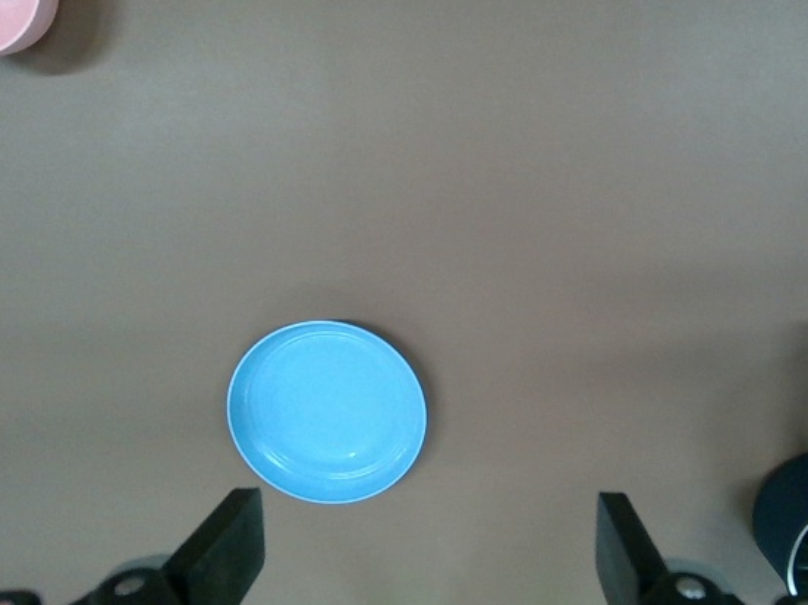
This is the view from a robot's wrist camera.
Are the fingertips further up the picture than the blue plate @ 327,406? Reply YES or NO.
NO
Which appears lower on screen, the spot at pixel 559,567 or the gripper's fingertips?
the spot at pixel 559,567
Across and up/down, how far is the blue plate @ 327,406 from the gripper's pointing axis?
left: 134 mm, down: 98 mm
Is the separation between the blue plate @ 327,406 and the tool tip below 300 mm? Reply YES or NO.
NO
